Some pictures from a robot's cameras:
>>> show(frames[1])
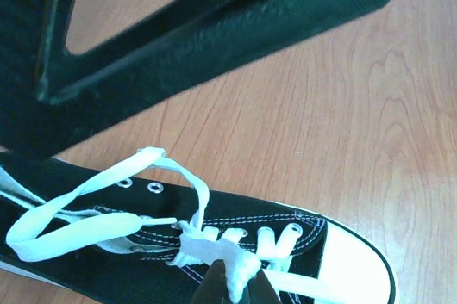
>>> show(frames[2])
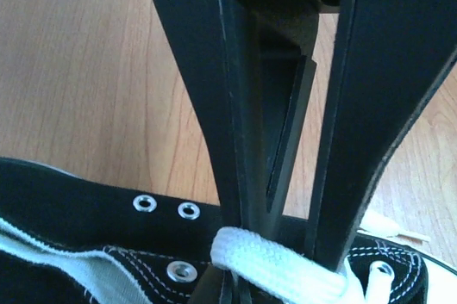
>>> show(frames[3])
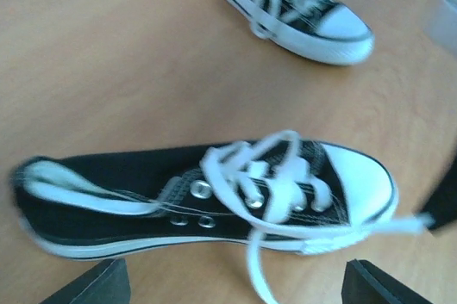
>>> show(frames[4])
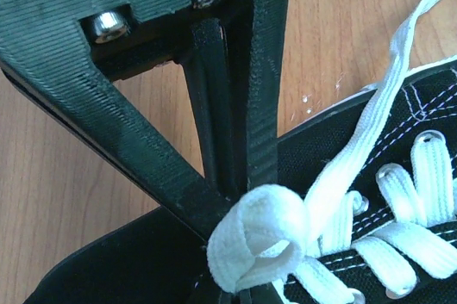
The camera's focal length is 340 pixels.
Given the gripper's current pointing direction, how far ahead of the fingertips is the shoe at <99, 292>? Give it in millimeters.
Estimated 25mm.
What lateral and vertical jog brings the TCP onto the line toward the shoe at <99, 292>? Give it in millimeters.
Needs 53mm left and 31mm down to point at the shoe at <99, 292>.
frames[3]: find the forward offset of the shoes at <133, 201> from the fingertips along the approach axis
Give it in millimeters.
90mm more.
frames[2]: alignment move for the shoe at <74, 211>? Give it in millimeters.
Needs 59mm left and 3mm up to point at the shoe at <74, 211>.
